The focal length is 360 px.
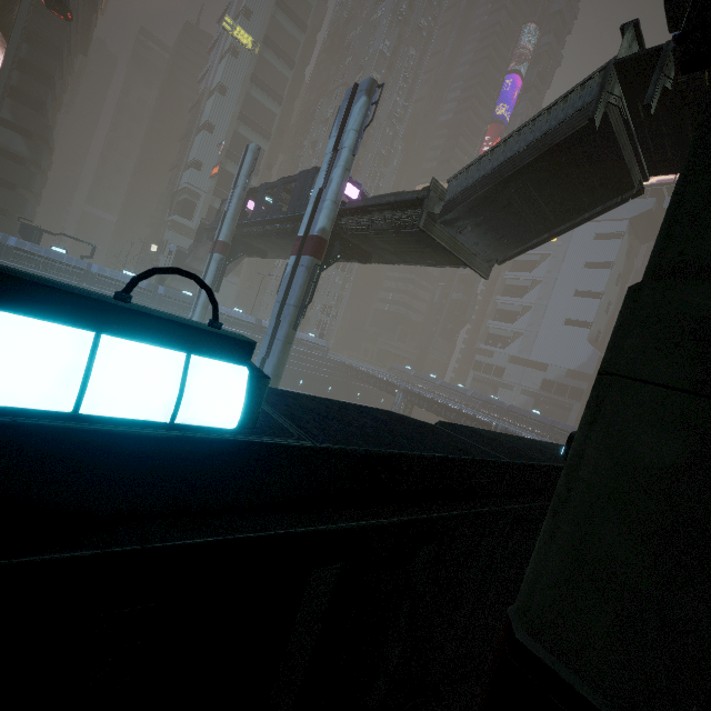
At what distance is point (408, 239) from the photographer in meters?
16.5

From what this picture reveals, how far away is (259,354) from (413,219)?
10.2 m

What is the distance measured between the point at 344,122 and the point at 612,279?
7240cm

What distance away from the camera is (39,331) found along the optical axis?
3.43ft

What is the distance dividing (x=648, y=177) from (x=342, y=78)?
71226 mm

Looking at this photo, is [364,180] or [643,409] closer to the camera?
[643,409]

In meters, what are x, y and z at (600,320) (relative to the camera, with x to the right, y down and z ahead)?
(48.49, -6.93, 70.38)

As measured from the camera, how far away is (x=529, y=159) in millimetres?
11727

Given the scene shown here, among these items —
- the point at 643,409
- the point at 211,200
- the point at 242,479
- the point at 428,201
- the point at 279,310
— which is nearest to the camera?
the point at 242,479

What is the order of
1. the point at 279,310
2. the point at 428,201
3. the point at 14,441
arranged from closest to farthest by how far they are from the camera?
the point at 14,441, the point at 428,201, the point at 279,310

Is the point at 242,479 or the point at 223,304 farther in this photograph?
the point at 223,304

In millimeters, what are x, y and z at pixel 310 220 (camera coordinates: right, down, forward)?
(-2268, -6805, 17922)

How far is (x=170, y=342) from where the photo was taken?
4.20 ft

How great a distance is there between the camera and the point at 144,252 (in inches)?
2707

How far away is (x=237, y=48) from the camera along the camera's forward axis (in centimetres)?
5425

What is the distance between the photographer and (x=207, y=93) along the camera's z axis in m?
58.5

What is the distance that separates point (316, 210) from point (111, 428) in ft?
60.3

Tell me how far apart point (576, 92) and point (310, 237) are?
37.6 feet

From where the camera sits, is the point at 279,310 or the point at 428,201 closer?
the point at 428,201

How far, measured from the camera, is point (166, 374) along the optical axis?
4.15 feet

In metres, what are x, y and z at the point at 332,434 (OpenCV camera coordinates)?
(-0.13, 0.47, 2.10)

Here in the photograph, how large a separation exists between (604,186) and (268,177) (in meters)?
59.4

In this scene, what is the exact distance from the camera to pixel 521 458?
3.69m
